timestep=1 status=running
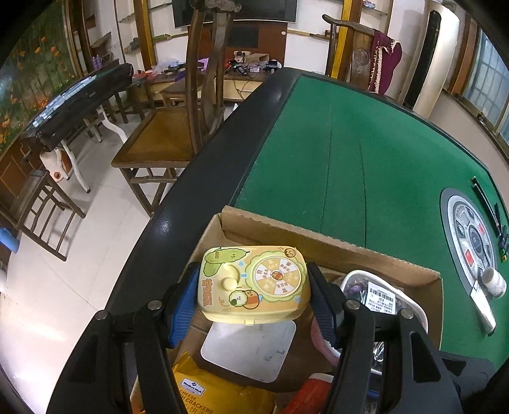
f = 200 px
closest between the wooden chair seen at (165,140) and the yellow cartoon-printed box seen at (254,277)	the yellow cartoon-printed box
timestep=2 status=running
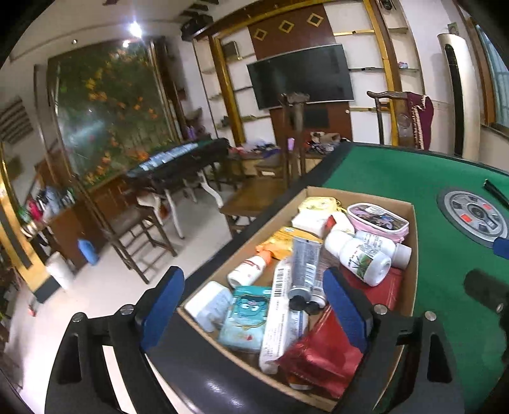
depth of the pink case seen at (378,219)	23.2 cm
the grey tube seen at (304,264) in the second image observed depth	19.5 cm
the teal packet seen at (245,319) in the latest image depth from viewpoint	17.1 cm
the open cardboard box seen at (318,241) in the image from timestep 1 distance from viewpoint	12.5 cm
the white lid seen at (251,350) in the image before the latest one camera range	9.6 cm
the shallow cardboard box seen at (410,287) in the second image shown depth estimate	13.6 cm
